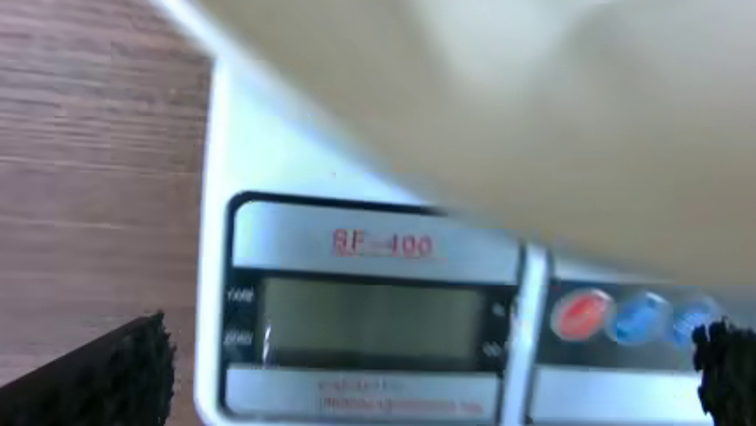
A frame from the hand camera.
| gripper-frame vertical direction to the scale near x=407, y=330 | down |
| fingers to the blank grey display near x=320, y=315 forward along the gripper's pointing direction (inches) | 1 |
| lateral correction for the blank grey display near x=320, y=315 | left |
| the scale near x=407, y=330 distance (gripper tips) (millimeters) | 40 |
